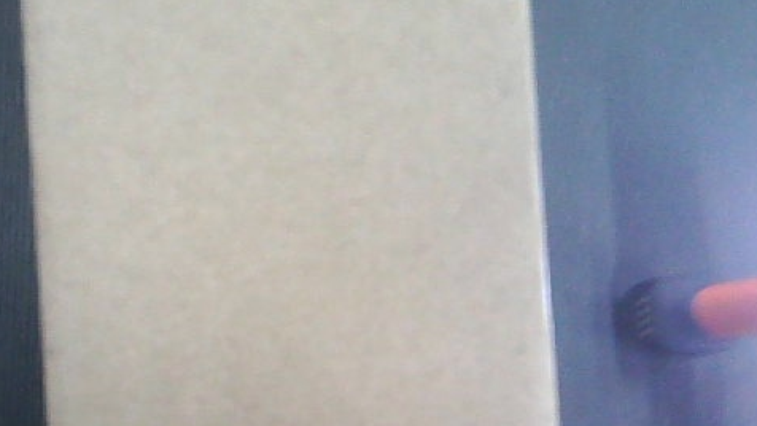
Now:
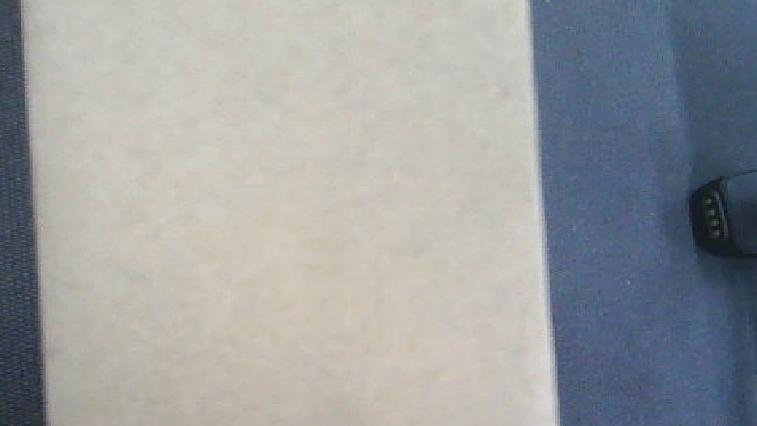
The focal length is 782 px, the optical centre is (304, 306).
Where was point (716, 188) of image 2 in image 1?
[648, 291]
